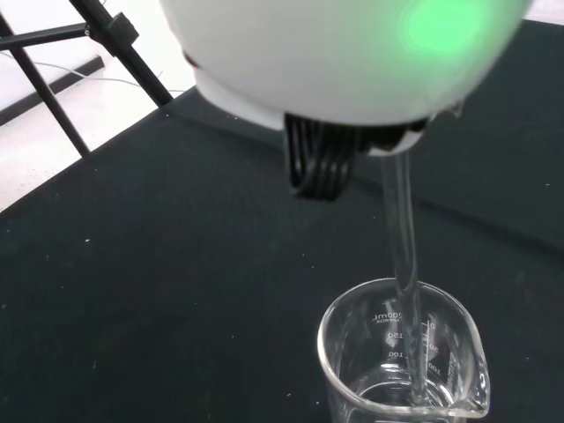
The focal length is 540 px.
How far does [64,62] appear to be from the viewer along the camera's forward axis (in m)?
2.18

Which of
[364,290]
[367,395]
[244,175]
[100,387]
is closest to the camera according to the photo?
[364,290]

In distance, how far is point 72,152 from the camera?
186.9 cm

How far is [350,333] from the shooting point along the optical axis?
9.98 inches

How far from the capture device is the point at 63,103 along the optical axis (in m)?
2.11

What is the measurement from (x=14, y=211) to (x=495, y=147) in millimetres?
426

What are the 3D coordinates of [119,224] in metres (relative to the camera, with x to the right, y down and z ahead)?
(-0.139, 0.010, 0.456)

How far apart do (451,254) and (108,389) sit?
24.5 cm

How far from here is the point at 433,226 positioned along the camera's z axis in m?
0.40

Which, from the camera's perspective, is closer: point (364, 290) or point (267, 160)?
point (364, 290)

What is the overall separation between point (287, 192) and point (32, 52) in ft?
6.45

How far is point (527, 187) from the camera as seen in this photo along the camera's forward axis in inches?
16.36

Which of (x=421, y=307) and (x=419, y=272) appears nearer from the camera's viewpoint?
(x=421, y=307)

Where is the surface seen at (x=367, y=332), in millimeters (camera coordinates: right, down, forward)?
(40, 59, 262)

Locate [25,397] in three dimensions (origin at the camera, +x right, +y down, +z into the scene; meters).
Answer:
(-0.165, 0.118, 0.346)

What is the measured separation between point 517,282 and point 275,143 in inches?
9.81

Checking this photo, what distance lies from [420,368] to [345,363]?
1.82 inches

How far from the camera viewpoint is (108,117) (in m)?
1.97

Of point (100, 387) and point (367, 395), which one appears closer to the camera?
point (367, 395)

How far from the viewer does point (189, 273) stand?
0.40 meters

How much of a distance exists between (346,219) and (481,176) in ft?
0.38

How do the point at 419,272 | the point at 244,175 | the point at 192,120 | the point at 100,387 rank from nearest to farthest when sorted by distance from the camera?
the point at 100,387
the point at 419,272
the point at 244,175
the point at 192,120

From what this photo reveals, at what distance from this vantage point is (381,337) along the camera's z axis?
26.8 centimetres
